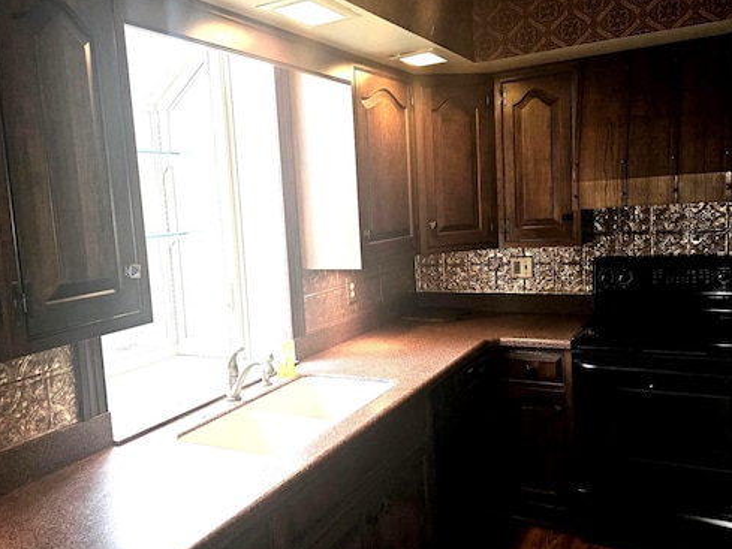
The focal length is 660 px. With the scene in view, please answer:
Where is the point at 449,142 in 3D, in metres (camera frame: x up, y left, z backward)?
(0.61, -0.39, -3.10)

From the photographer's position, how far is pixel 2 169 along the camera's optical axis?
1.20 metres

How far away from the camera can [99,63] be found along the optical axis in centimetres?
140

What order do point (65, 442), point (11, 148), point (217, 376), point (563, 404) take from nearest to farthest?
point (11, 148) < point (65, 442) < point (217, 376) < point (563, 404)

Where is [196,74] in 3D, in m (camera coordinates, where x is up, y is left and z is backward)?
(0.76, 0.64, -2.47)

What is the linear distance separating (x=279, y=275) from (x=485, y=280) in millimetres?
1321

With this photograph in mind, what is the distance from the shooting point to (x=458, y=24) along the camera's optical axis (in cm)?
288

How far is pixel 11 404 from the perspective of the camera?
1512 mm

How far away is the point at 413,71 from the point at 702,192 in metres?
1.35

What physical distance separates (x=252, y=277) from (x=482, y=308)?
1.40 m

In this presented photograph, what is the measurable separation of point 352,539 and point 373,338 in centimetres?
121

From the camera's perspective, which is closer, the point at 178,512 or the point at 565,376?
the point at 178,512

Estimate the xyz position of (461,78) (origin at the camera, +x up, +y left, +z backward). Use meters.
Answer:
(0.93, -0.45, -3.15)

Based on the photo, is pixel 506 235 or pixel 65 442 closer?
pixel 65 442

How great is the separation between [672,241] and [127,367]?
2476 mm

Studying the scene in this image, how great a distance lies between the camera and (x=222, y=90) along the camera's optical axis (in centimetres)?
252

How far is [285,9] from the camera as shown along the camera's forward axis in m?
1.96

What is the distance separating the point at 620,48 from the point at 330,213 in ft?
4.88

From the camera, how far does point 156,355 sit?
2.43m

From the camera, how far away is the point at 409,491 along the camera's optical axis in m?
2.25

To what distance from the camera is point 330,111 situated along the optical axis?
2.56 m

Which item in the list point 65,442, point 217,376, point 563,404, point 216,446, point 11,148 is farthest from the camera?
point 563,404

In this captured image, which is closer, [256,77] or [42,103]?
[42,103]
